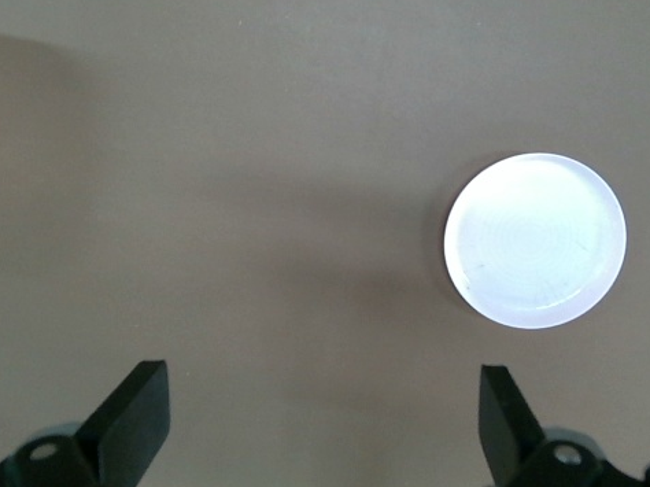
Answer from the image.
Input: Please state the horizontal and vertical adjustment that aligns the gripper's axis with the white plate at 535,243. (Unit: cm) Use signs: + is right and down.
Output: [+19.5, +4.8]
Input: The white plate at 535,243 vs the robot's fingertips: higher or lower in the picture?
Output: higher
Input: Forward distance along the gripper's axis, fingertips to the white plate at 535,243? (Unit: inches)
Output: 15.3
